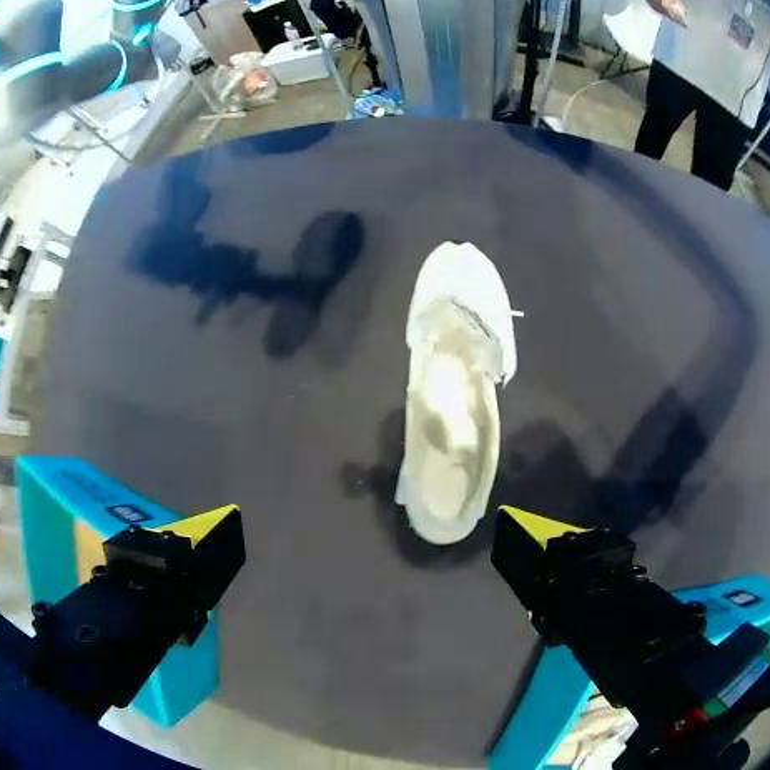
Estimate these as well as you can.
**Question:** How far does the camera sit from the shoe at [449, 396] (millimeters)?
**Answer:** 264 mm

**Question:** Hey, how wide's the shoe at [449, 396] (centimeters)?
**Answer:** 6.9 cm

